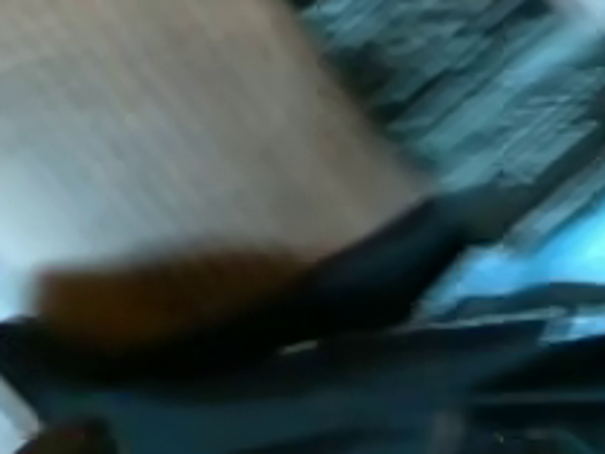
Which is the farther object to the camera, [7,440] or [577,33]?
[7,440]

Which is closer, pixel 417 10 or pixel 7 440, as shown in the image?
pixel 417 10

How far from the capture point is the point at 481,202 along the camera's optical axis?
140 millimetres

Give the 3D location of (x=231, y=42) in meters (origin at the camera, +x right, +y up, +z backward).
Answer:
(-0.010, 0.027, -0.138)

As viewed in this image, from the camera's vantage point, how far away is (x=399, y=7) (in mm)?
135

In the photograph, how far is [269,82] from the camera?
0.457 feet

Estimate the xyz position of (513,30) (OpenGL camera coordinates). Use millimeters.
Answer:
(30, 28, -133)

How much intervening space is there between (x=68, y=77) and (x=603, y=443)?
10.0cm

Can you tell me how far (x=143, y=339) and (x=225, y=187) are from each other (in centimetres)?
2.9

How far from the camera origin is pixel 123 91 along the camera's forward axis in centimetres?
14.1

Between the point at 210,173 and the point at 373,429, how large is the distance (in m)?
0.047

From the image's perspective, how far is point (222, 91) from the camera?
140 millimetres

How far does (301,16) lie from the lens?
13.6 centimetres

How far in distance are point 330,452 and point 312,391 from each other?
0.47 inches

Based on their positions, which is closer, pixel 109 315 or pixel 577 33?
pixel 577 33

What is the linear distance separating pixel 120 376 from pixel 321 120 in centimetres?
5.3

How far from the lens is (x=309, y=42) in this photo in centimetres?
13.7

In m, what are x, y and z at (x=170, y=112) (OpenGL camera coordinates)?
(-0.020, 0.017, -0.141)

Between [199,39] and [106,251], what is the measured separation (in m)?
0.037

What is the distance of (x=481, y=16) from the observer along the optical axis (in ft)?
0.440

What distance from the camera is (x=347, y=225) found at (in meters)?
0.146
